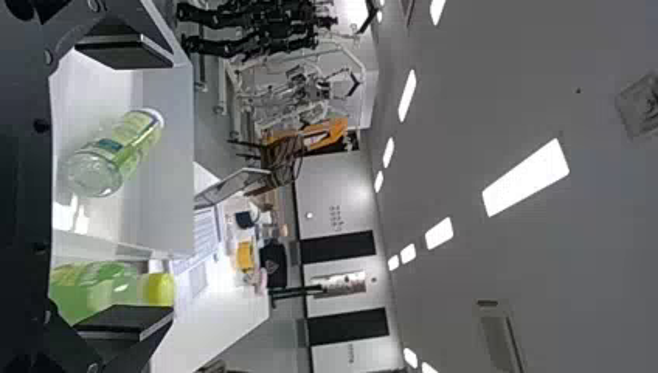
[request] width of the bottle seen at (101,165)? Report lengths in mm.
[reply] 55
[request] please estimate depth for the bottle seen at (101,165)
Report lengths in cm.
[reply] 37.9
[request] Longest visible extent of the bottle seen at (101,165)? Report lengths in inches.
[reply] 5.8
